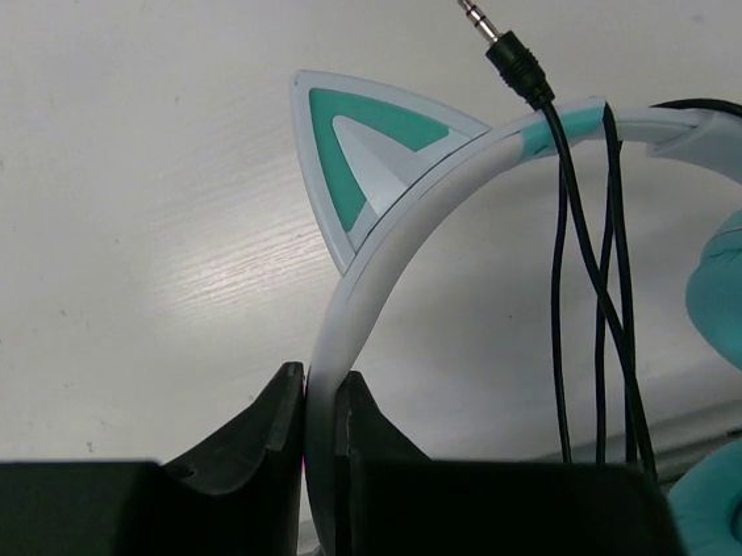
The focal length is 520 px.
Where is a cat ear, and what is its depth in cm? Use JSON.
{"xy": [371, 137], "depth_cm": 13.0}
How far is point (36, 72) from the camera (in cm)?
30.0
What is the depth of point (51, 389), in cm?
32.7
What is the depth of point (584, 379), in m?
0.283
